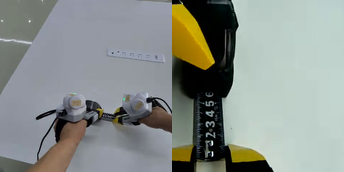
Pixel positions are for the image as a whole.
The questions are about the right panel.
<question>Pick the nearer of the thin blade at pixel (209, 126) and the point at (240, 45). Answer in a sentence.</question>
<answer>In the comparison between the thin blade at pixel (209, 126) and the point at (240, 45), the closer to the camera is the thin blade at pixel (209, 126).</answer>
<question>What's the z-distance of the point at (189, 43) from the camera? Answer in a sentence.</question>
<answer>In this image, the depth of the point at (189, 43) is roughly 88 millimeters.</answer>
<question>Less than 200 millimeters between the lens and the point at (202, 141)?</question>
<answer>Yes</answer>
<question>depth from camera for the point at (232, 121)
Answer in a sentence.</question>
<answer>From the lens, the point at (232, 121) is about 143 millimeters away.</answer>
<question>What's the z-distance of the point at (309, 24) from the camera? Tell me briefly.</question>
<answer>The camera depth at the point at (309, 24) is 271 millimeters.</answer>
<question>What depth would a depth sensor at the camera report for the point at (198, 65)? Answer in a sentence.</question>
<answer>The camera sees the point at (198, 65) at a depth of 100 millimeters.</answer>
